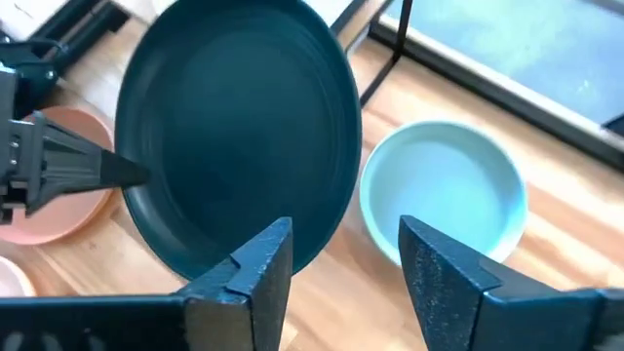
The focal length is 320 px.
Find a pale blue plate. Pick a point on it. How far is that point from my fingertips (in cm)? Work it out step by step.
Where the fingertips would meet: at (348, 230), depth ≈ 10.9 cm
Pale blue plate: at (444, 190), depth ≈ 38.3 cm
Ahead = object depth − fingertip depth = 38.3 − 10.9 = 27.4 cm
Right of the fingertips ≈ 14.3 cm
Down from the fingertips ≈ -0.1 cm
Straight-line distance = √(ahead² + right² + down²) = √(27.4² + 14.3² + (-0.1)²) = 30.9 cm
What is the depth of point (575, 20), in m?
1.398
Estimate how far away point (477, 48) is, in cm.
140.0
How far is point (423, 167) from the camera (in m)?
0.392
